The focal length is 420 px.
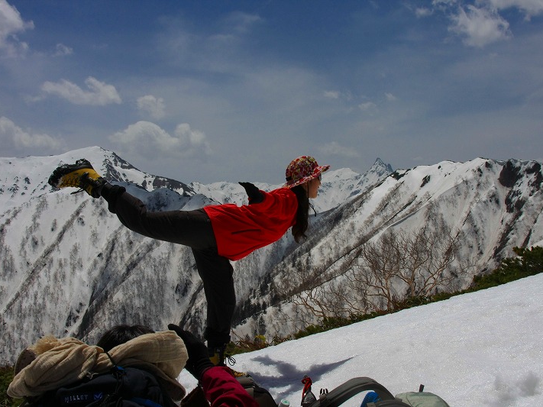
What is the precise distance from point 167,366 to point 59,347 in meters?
0.58

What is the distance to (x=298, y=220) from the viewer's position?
5.21 m

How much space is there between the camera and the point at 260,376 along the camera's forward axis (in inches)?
188

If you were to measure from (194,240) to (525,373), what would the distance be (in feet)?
10.3

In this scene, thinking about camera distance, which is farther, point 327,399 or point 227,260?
point 227,260

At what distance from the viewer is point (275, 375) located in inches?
188

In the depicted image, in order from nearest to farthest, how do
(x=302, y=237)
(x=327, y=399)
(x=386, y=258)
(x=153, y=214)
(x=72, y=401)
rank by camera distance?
(x=72, y=401) < (x=327, y=399) < (x=153, y=214) < (x=302, y=237) < (x=386, y=258)

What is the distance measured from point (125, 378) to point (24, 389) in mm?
448

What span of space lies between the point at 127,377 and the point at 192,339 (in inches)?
20.0

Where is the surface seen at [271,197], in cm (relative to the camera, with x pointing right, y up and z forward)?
(0, 7, 484)

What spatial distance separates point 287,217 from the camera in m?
4.96

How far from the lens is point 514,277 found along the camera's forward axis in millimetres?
8558

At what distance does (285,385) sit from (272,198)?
201cm

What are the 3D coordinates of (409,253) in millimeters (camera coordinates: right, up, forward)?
(5321, -1943, 16179)

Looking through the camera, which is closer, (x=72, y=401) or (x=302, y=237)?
(x=72, y=401)

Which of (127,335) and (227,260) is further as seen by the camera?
(227,260)

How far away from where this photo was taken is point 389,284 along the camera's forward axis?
588 inches

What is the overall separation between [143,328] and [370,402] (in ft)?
4.71

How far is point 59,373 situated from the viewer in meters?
2.04

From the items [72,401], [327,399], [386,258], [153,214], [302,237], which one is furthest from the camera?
[386,258]

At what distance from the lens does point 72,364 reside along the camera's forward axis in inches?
81.9

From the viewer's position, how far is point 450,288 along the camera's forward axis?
70.3 metres

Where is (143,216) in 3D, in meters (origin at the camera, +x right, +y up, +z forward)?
(-1.34, -0.14, 4.45)
